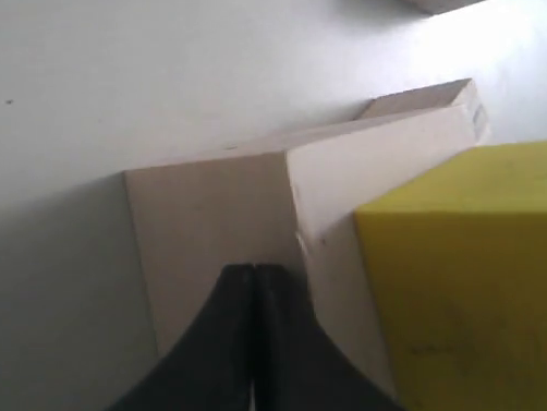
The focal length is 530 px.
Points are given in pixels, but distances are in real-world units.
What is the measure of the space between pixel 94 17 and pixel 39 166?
1.92 inches

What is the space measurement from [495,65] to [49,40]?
0.891 feet

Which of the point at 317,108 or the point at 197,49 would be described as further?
the point at 317,108

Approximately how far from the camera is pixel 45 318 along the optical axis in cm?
15.4

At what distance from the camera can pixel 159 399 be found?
0.226ft

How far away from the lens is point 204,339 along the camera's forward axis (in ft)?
0.28

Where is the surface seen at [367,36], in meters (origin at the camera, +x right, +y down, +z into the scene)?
(0.044, -0.079, 0.249)

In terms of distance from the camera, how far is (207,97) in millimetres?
189

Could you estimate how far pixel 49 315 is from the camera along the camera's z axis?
0.506 feet

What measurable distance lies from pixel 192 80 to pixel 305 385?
133mm

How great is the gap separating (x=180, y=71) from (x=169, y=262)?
0.07 metres

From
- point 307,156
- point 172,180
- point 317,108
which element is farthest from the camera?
point 317,108

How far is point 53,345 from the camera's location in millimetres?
156

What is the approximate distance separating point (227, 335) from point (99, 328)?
91 millimetres

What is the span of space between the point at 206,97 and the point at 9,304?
3.59 inches

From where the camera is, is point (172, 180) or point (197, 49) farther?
point (197, 49)

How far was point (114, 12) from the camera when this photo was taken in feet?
0.54

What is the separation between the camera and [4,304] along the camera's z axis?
14.7cm

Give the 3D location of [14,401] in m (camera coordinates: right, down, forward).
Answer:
(-0.070, 0.053, 0.149)

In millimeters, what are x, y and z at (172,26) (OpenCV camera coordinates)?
(-35, -61, 179)

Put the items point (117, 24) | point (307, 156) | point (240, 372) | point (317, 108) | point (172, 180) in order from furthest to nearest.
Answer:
point (317, 108) → point (117, 24) → point (172, 180) → point (307, 156) → point (240, 372)

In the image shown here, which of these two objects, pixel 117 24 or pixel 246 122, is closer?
pixel 117 24

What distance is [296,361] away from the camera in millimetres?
81
